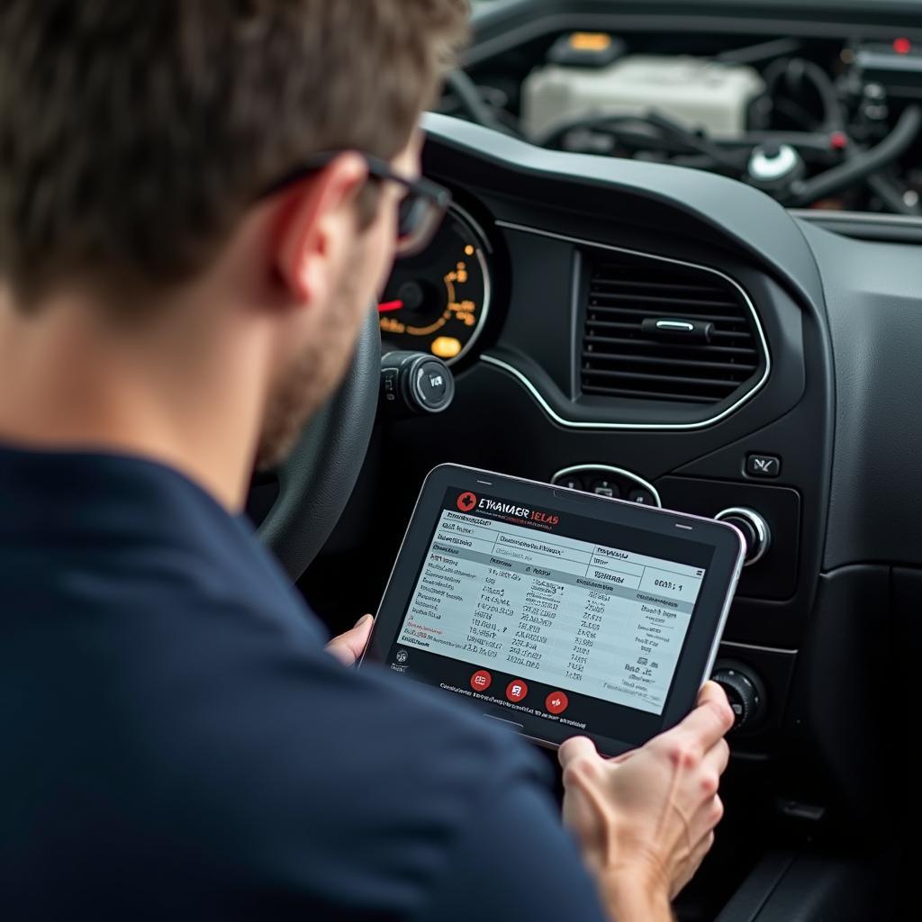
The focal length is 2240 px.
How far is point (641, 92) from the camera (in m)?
2.736
